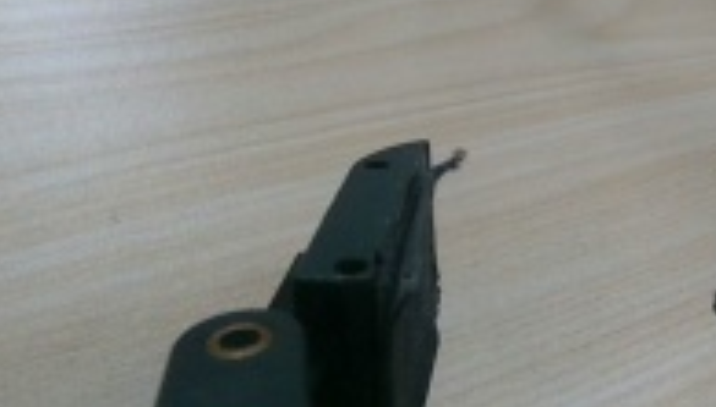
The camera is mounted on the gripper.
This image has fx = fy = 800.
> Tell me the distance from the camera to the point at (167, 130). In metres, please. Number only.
0.185
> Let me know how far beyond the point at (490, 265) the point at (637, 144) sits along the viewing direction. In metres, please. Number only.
0.031
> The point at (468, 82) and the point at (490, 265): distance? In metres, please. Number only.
0.062
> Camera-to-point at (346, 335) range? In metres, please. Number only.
0.075
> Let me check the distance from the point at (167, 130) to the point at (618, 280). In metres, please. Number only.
0.104
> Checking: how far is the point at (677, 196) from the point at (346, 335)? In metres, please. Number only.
0.135
